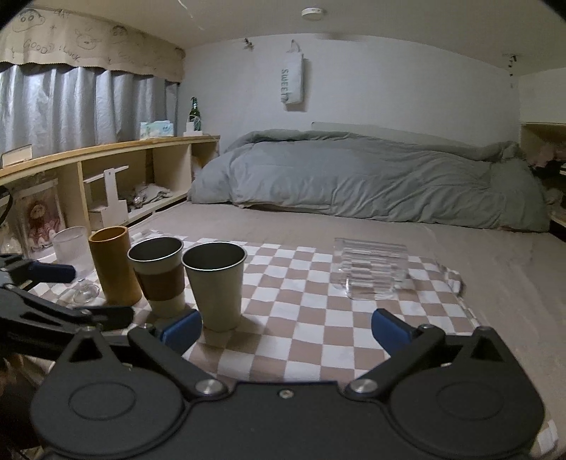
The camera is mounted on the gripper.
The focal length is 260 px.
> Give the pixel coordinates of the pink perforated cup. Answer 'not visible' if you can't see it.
not visible
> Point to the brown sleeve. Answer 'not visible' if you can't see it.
x=157, y=276
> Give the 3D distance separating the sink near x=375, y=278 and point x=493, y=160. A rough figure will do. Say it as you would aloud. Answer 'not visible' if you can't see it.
not visible
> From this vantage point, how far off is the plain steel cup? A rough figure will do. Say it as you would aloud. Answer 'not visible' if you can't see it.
thirty centimetres
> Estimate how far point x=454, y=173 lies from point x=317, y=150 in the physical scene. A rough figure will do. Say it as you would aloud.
seventy-one centimetres
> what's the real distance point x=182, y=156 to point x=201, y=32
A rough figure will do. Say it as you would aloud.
seventy-seven centimetres
